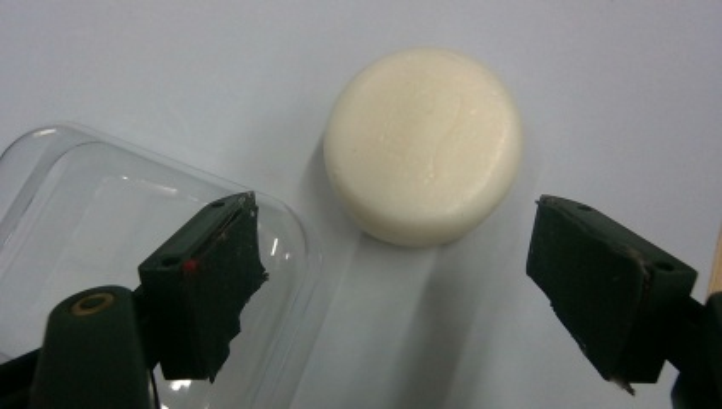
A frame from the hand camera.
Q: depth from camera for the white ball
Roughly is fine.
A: about 5 inches
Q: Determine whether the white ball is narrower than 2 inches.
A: no
